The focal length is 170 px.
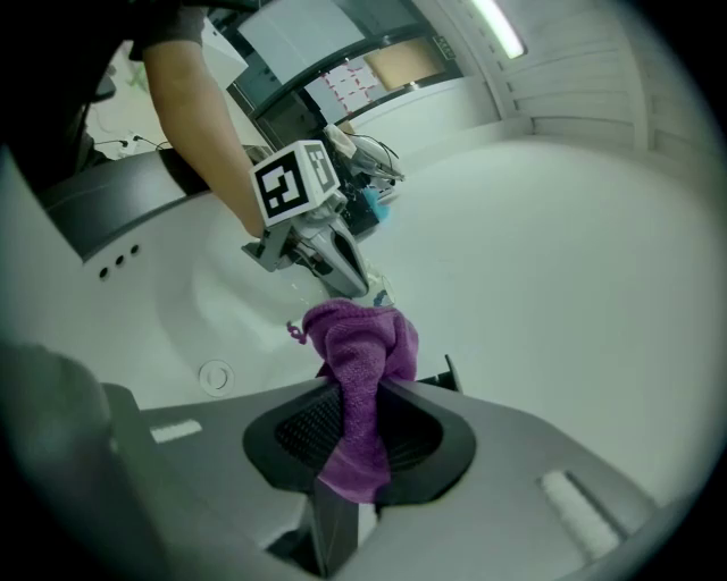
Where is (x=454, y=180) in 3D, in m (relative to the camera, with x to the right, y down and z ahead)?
(0.551, -0.664, 0.874)

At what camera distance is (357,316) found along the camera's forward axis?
9.6 cm

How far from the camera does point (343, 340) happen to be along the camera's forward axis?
92 mm

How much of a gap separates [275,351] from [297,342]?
4.5 centimetres

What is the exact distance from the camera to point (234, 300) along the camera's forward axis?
29.4cm

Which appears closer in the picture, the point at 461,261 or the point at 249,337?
the point at 249,337

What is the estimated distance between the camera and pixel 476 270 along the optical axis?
36.7 centimetres

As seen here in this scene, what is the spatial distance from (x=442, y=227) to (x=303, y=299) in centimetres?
52.9

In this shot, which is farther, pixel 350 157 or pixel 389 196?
pixel 389 196

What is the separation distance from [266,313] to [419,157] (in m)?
2.07

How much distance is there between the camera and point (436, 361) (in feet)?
0.92

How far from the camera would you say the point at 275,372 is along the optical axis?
0.27 m

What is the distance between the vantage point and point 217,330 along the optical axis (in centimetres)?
25.3

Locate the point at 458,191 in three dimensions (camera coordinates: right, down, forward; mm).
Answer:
(481, -506, 746)

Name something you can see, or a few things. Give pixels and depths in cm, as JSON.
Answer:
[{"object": "cloth", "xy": [364, 353], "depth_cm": 9.2}]

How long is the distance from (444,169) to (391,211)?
0.74m

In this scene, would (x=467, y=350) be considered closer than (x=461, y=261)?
Yes

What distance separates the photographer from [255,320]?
302 mm
